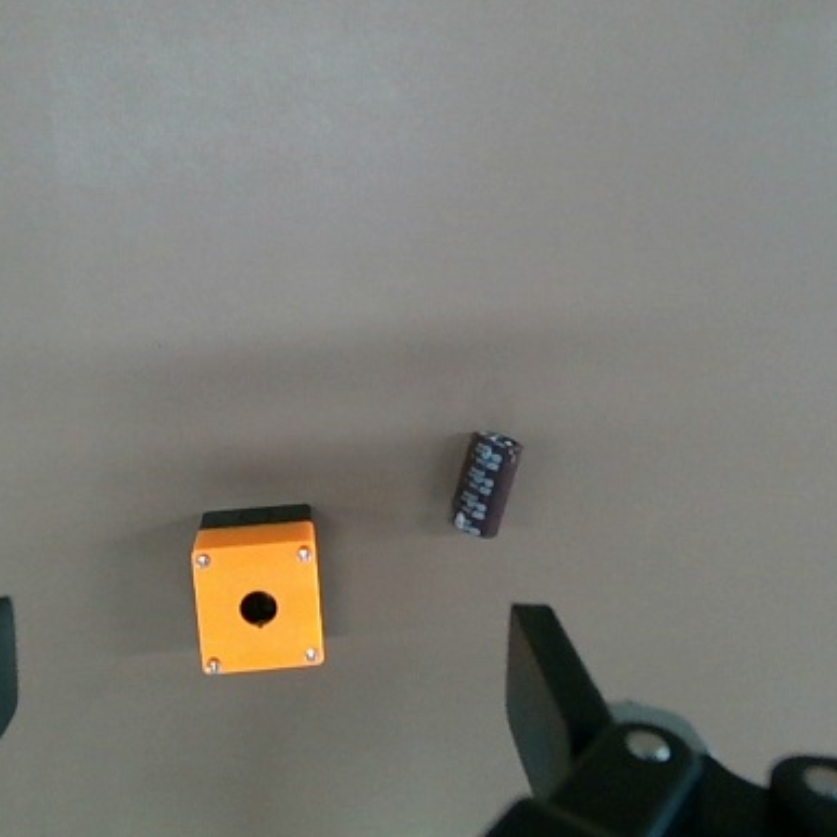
[request] How much is the width of the orange box at (x=259, y=553) in centimetres? Leave out the unit.
[reply] 7
[request] depth of the orange box at (x=259, y=553)
Measure in centimetres. Leave out the unit.
[reply] 49
